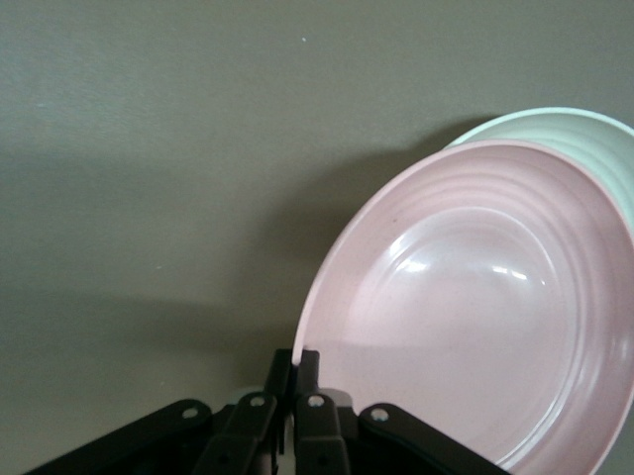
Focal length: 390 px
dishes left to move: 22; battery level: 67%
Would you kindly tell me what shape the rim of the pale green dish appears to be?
The visible part of the pale green dish's rim is curved, suggesting that it is round.
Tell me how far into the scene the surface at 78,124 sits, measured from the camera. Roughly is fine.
19 cm.
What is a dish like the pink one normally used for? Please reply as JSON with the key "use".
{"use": "holding or serving food"}
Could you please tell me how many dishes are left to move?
There are 22 dishes left to move.
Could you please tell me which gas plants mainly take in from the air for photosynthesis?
Carbon dioxide
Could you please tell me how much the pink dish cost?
I'm sorry, but the photo doesn't show what the pink dish cost, so I can't tell.
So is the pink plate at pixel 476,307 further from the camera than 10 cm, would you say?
Yes.
